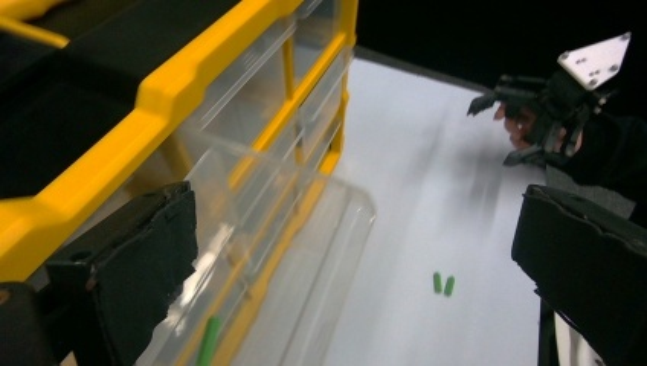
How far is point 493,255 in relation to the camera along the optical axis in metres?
0.44

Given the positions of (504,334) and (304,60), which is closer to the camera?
(304,60)

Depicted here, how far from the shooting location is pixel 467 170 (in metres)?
0.53

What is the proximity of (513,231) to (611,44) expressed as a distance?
25.2cm

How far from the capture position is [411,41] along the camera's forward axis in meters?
1.19

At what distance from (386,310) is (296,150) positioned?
22.1 centimetres

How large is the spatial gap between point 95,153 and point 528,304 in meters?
0.47

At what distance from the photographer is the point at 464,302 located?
1.327 ft

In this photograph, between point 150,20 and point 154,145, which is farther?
point 150,20

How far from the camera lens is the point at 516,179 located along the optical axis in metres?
0.52

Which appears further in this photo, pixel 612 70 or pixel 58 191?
pixel 612 70

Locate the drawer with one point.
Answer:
(321, 252)

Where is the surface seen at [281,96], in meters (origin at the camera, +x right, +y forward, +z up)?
(-0.034, 0.272, 0.071)

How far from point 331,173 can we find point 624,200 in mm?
1463

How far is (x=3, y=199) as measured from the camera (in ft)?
0.38

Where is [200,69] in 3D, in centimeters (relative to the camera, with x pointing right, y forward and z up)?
(-5.8, 15.6, 5.4)

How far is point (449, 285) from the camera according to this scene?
0.41 m

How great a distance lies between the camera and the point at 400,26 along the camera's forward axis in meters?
1.18
